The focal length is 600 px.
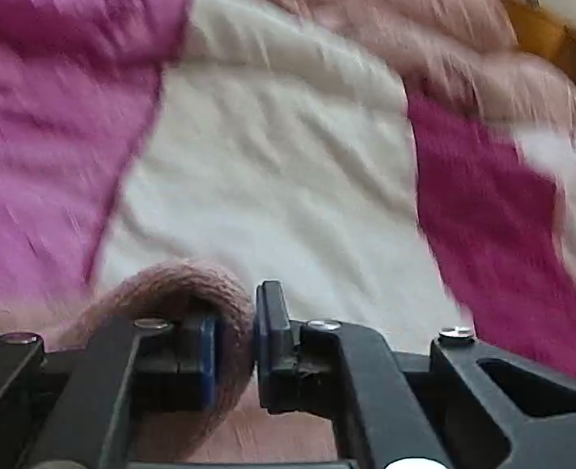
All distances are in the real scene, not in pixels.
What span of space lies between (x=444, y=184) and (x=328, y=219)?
173 millimetres

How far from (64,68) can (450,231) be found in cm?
42.8

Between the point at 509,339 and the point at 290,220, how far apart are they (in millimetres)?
202

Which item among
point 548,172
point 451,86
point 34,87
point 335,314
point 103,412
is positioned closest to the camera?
point 103,412

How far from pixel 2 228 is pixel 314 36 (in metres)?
0.455

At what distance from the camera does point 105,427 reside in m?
0.071

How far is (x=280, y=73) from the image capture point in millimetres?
654

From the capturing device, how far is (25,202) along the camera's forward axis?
0.385m

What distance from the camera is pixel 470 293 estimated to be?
0.502 m

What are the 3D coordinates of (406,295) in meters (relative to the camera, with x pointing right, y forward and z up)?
(0.092, 0.462, -0.048)

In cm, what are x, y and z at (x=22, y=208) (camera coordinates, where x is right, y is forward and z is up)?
(-17.7, 37.7, 1.4)

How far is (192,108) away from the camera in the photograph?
23.59 inches

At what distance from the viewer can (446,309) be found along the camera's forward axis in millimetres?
472

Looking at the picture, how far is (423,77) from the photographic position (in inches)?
30.45

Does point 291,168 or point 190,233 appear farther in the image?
point 291,168

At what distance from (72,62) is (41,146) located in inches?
6.98

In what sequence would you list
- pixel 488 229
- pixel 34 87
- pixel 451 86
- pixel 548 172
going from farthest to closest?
pixel 451 86 → pixel 548 172 → pixel 488 229 → pixel 34 87

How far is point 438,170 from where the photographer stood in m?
0.619

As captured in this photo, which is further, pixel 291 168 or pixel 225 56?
pixel 225 56

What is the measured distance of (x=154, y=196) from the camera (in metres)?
0.449

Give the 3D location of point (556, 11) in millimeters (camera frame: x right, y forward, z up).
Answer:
(1390, 2701, 1079)

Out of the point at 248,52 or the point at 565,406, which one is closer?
the point at 565,406
